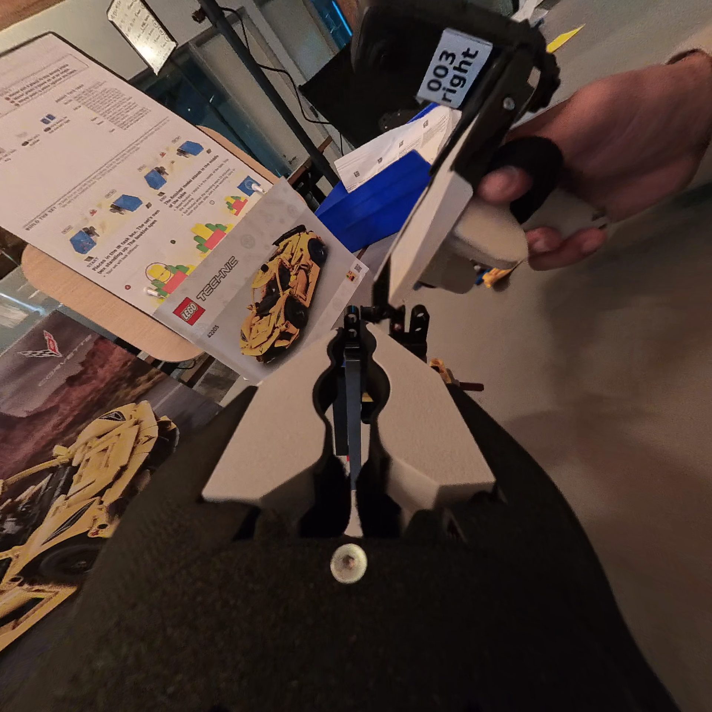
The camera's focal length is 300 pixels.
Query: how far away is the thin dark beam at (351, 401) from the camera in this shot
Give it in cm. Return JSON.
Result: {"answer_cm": 14.2}
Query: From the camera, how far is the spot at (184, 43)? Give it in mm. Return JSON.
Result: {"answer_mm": 3356}
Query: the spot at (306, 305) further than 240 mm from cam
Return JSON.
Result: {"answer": true}
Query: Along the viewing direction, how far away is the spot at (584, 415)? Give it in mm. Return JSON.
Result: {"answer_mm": 173}
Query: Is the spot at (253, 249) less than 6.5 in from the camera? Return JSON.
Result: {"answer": false}
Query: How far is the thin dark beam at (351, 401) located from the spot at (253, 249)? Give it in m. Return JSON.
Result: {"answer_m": 0.344}
